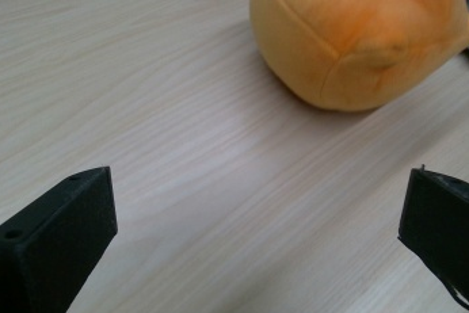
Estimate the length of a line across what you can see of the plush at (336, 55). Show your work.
Actual size ~ 12.1 cm
Endpoints: (262, 55), (454, 55)
Apparent size = 454 - 262 = 192 px
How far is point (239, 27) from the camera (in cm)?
28.3
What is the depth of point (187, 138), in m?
0.213
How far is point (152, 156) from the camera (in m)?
0.204
